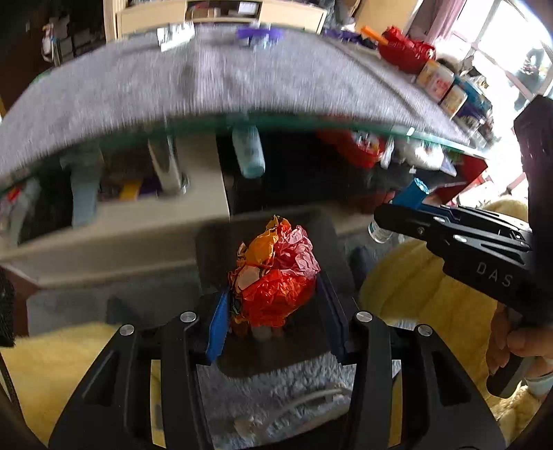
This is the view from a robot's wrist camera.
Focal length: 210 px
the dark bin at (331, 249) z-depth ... 28.6 cm
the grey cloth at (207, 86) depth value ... 15.3 cm
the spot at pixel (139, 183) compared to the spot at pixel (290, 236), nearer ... the spot at pixel (290, 236)
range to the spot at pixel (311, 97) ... 17.6 cm
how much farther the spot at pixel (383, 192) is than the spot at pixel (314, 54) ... 12.8 cm
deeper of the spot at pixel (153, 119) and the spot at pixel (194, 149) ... the spot at pixel (194, 149)
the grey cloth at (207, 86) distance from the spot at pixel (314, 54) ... 24.2 cm
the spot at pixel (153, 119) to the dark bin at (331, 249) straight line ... 25.8 cm
